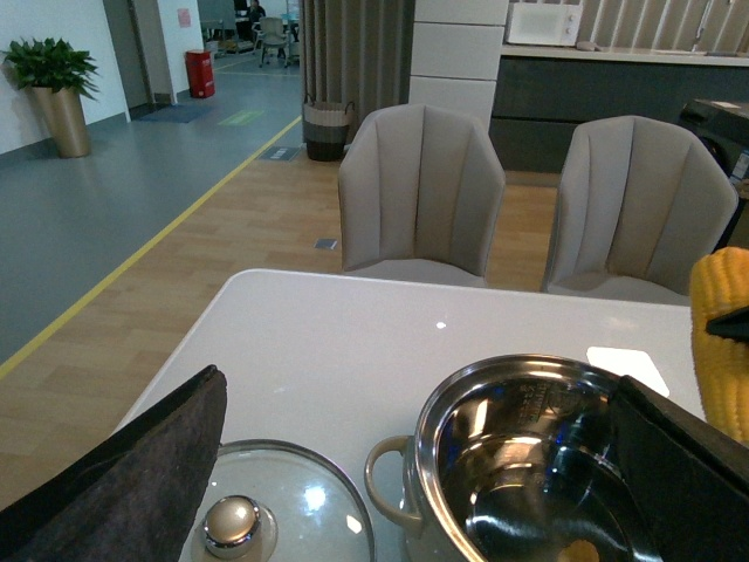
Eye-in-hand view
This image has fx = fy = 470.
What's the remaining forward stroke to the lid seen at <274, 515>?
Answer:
19.5 cm from the fingertips.
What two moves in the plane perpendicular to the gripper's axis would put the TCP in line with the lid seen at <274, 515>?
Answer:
In the gripper frame, pointing the fingers straight at the lid seen at <274, 515> calls for a shift of 10.2 cm left and 33.8 cm down.
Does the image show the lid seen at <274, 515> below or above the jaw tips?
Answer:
The lid seen at <274, 515> appears below the jaw tips in the image.
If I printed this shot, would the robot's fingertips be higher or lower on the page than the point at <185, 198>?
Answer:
The robot's fingertips are lower in the shot.
